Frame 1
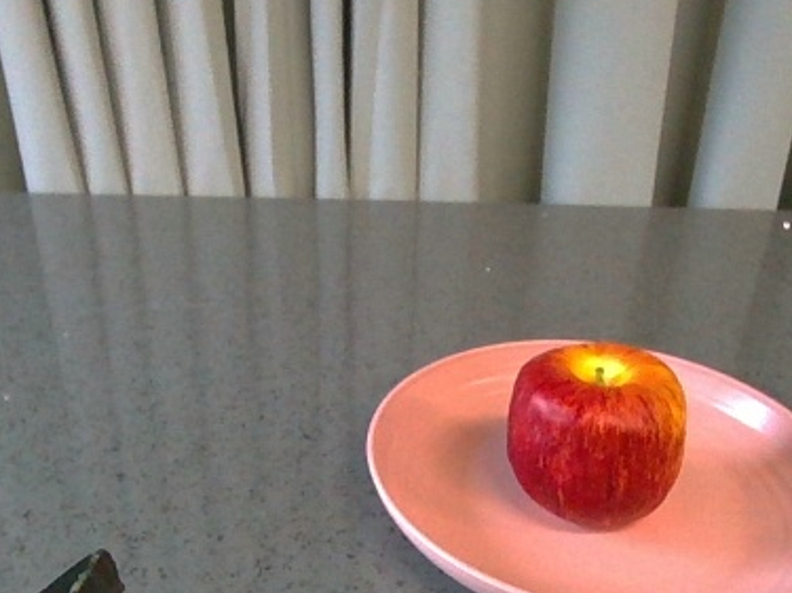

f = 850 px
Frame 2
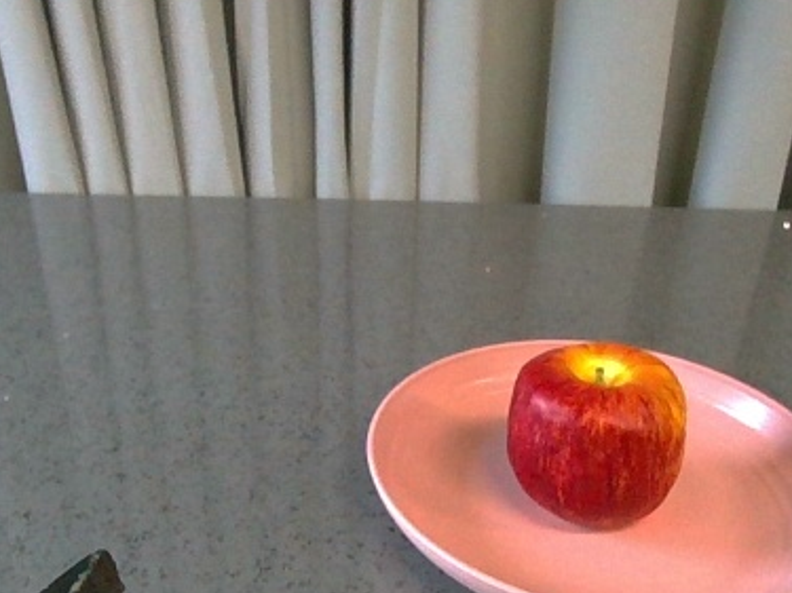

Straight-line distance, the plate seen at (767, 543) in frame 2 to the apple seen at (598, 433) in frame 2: 9cm.
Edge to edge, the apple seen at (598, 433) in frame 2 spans 7cm.
